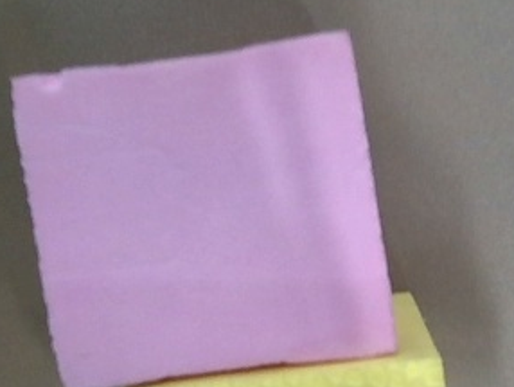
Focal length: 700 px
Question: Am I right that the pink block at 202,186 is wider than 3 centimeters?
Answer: Yep.

